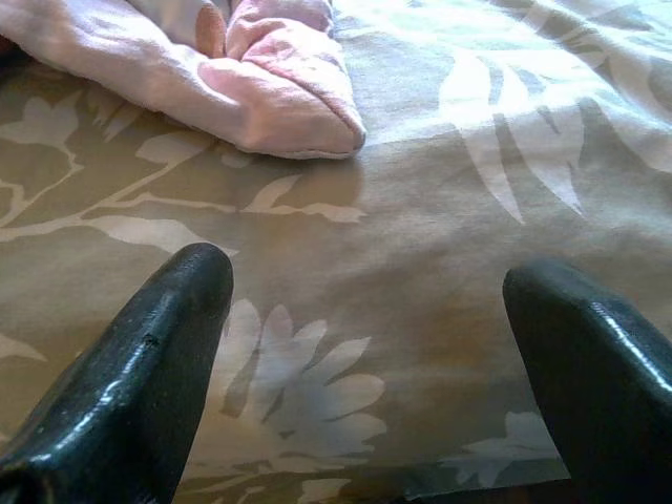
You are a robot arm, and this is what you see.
Let me know the depth of point (179,37).
[1] 29.4 cm [2] 15.6 cm
[2] 15.6 cm
Along the viewing direction, how far away is point (459,169)?
[1] 14.3 cm [2] 21.3 cm [3] 9.6 cm [4] 6.4 cm
[1] 14.3 cm
what is distance of point (583,151) to the camera
[1] 14.6 cm [2] 8.2 cm
[1] 14.6 cm
Tell me how far into the scene point (139,375) sits, measured from the camera.
[1] 5.9 cm [2] 2.8 cm [3] 12.7 cm
[1] 5.9 cm
Give an estimate of the distance between point (285,314) and point (190,269).
[1] 2.6 cm [2] 1.3 cm [3] 0.6 cm [4] 5.4 cm
[4] 5.4 cm
closer to camera: point (586,202) or point (190,269)?
[1] point (190,269) [2] point (586,202)
[1] point (190,269)
distance from point (179,37) to point (139,375)?
[1] 29.2 cm [2] 14.1 cm [3] 60.6 cm
[2] 14.1 cm
If I'm looking through this camera, how far away is point (285,314)?
[1] 13.4 cm [2] 19.9 cm
[1] 13.4 cm
